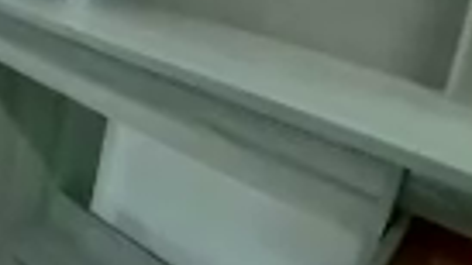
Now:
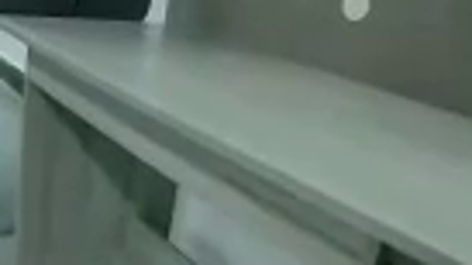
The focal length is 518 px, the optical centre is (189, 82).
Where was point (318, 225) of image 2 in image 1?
[328, 171]
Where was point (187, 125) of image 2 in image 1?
[183, 69]
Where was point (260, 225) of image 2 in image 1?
[255, 177]
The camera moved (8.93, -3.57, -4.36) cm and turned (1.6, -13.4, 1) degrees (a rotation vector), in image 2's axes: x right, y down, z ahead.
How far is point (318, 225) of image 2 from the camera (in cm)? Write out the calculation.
Same point in image 1: (328, 171)
Lens distortion: too large to triangulate
Estimated depth ~ 38.1 cm
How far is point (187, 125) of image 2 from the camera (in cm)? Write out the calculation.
Same point in image 1: (183, 69)
Lens distortion: small
Without the rotation = (183, 69) rotated by (-1.6, 13.4, -1) degrees = (306, 82)
Shift in x = 306 - 187 = 119 px
Pixels from centre = 306 - 189 = 117 px
Depth = (focal length * move right - pixels from centre * move ahead) / shift = (518 * 8.93 - 117 * (-4.36)) / 119 = (4625.74 - (-510.12)) / 119 = 5135.86 / 119 = 43.2 cm
